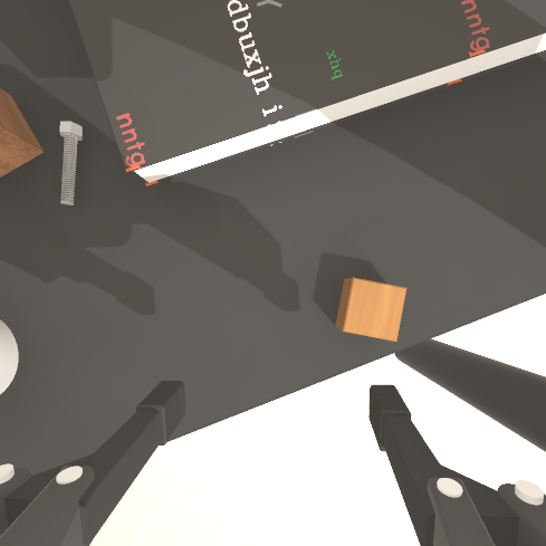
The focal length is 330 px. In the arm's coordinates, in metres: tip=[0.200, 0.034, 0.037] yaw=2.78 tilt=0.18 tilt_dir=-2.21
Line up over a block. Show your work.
Block: pixel (371, 308)
Going straight down, the gripper lands at: (280, 363)
Gap right in the image ≈ 0.042 m
Gap up in the image ≈ 0.031 m
Image right, in the arm's axes = (cos(yaw), sin(yaw)) = (cos(2.78), sin(2.78)) = (-0.935, 0.354)
Image up, in the arm's axes = (-sin(yaw), cos(yaw)) = (-0.354, -0.935)
Move = gap right * image right + gap up * image up = 0.042 * (-0.935, 0.354) + 0.031 * (-0.354, -0.935) = (-0.050, -0.014) m
Target = tip + move = (0.200, 0.034) + (-0.050, -0.014) = (0.150, 0.020) m
Distance to move = sqrt((-0.050)^2 + (-0.014)^2) = 0.052 m
Lined up before moving (within 0.02 m)? 0.052 >= 0.02, so no
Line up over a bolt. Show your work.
Bolt: pixel (69, 160)
Going straight down, the gripper lands at: (280, 363)
Gap right in the image ≈ -0.107 m
Gap up in the image ≈ 0.104 m
Image right, in the arm's axes = (cos(yaw), sin(yaw)) = (cos(2.78), sin(2.78)) = (-0.935, 0.354)
Image up, in the arm's axes = (-sin(yaw), cos(yaw)) = (-0.354, -0.935)
Move = gap right * image right + gap up * image up = -0.107 * (-0.935, 0.354) + 0.104 * (-0.354, -0.935) = (0.063, -0.135) m
Target = tip + move = (0.200, 0.034) + (0.063, -0.135) = (0.263, -0.101) m
Distance to move = sqrt(0.063^2 + (-0.135)^2) = 0.149 m
Lined up before moving (within 0.02 m)? 0.149 >= 0.02, so no
